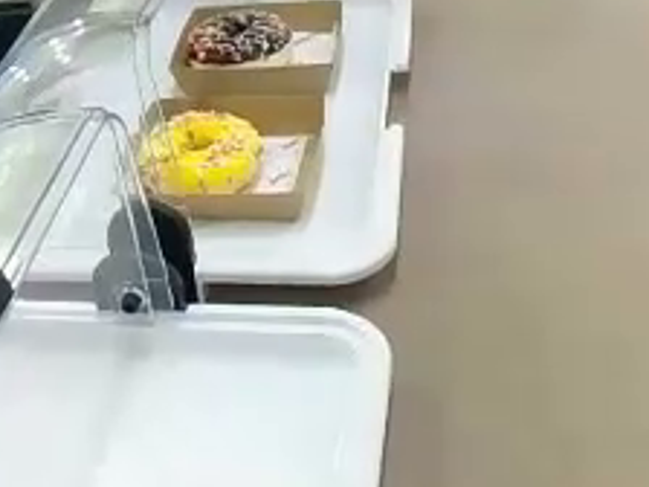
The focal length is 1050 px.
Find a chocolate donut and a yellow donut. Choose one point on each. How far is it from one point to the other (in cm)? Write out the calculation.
Chocolate donut: at (241, 36), depth: about 89.1 cm
Yellow donut: at (201, 155), depth: about 75.2 cm
Difference across the image: about 12.3 cm
Depth difference = 89.1 - 75.2 = 13.9 cm
Total distance = sqrt(difference across the image^2 + depth difference^2) = sqrt(12.3^2 + 13.9^2) = 18.6 cm
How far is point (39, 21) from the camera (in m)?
0.661
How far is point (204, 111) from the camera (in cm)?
80.2
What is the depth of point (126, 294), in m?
0.625
